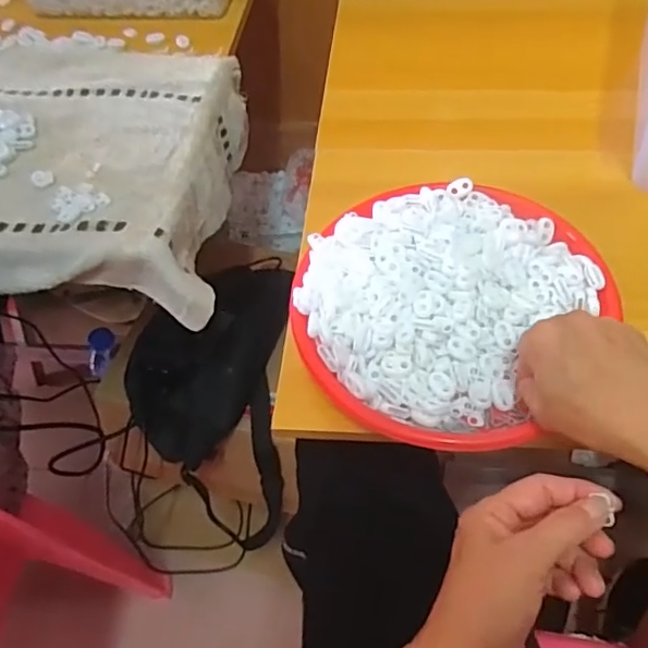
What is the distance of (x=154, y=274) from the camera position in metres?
0.552

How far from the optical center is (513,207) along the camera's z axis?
1.642ft

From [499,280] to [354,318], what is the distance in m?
0.116

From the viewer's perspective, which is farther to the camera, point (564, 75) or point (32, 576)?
point (32, 576)

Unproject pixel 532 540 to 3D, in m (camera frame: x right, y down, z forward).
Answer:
(0.108, 0.112, 0.313)

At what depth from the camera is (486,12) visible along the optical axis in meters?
0.671

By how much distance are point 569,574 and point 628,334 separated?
0.142 meters

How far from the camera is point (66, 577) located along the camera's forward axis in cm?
86.8

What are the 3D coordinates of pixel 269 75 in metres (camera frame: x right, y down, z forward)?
(-0.092, -0.432, 1.060)

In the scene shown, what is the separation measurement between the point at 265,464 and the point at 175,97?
427 millimetres

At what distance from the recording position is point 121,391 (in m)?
0.776

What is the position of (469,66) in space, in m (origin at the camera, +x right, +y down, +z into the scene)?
(0.157, -0.276, 0.638)

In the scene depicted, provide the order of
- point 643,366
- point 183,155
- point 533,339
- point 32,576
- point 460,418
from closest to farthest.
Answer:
point 643,366, point 533,339, point 460,418, point 183,155, point 32,576

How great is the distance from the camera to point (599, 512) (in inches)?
12.86

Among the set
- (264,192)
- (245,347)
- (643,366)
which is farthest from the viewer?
(264,192)

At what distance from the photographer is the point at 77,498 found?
94.4 centimetres

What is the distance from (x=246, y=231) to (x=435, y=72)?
0.573 metres

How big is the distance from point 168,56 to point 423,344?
476 millimetres

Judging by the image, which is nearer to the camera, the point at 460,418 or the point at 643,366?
the point at 643,366

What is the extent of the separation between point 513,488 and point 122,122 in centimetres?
51.9

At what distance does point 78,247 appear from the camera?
0.548 meters

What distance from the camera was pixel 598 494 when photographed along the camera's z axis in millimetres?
336
